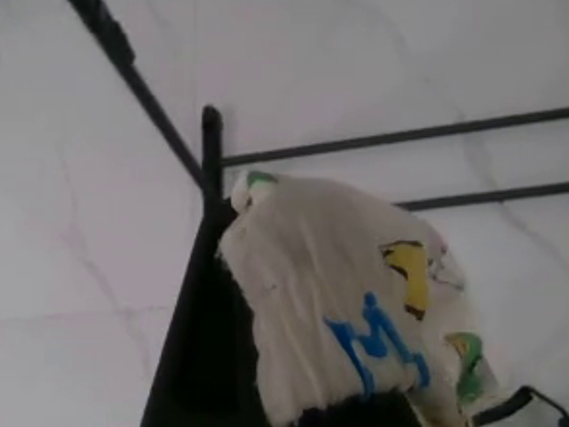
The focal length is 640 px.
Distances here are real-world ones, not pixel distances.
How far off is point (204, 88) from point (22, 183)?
1.510 ft

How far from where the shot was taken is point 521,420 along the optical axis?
3.371 ft

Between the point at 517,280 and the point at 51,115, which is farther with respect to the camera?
the point at 51,115

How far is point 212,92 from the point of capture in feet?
4.450

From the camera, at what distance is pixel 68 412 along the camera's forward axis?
1135 millimetres

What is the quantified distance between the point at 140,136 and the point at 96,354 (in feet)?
1.555

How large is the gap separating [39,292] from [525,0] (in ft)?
3.710

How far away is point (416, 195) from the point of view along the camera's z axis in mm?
1195

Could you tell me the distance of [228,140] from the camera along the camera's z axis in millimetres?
1307

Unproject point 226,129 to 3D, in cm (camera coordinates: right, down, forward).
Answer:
(-12.6, -17.6, 131.8)

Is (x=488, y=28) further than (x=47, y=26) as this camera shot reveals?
No

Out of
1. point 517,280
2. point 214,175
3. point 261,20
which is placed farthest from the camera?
point 261,20

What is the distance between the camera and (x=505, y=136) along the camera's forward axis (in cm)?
121.4

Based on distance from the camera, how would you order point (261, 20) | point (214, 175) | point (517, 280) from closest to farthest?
point (517, 280), point (214, 175), point (261, 20)

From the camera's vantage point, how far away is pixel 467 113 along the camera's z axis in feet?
4.083

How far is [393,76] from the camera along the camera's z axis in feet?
4.261

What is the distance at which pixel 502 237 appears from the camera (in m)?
1.144

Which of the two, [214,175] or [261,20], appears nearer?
[214,175]

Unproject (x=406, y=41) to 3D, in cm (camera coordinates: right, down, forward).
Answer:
(24.0, -34.6, 132.4)

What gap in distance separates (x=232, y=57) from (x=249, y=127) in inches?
7.21

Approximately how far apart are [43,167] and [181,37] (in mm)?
430

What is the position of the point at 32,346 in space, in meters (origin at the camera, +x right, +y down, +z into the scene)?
(-0.505, 0.267, 1.197)

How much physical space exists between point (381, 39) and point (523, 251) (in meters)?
0.511
